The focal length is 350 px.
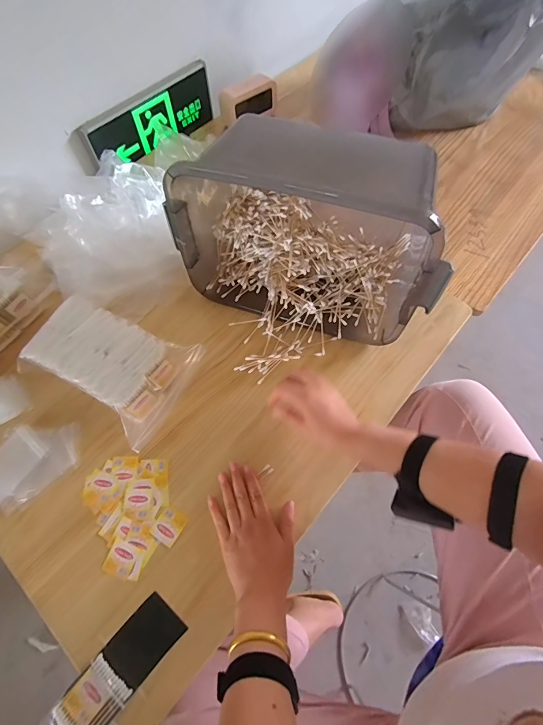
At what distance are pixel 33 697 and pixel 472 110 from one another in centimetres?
174.9

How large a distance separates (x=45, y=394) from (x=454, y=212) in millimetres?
834

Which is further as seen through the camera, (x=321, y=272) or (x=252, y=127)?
(x=321, y=272)

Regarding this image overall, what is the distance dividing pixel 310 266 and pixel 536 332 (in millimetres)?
980

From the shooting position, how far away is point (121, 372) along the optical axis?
20.33 inches

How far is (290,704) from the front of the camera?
1.049 ft

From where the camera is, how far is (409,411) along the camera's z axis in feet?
1.84

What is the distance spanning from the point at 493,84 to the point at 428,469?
35.76 inches

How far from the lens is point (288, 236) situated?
599mm

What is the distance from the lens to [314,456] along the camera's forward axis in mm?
524

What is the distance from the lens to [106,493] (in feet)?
1.69

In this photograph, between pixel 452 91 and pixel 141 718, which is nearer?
pixel 141 718

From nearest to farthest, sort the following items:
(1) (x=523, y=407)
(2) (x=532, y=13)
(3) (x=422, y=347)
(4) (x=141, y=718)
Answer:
(4) (x=141, y=718) → (3) (x=422, y=347) → (2) (x=532, y=13) → (1) (x=523, y=407)

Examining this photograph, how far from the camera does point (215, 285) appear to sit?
2.068 ft

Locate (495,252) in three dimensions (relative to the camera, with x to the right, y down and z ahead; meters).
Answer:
(0.435, -0.215, 0.689)

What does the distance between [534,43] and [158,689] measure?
130.9cm

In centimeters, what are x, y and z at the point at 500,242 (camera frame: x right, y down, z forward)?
(45.2, -23.6, 69.8)

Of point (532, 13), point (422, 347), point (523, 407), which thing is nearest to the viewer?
point (422, 347)

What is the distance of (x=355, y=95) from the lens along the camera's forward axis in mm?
804

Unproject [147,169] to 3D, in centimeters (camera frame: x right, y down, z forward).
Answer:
(-24.7, -38.2, 70.0)

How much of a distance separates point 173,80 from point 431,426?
2.886 feet

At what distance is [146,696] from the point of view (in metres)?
0.42

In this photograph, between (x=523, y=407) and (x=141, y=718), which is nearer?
(x=141, y=718)
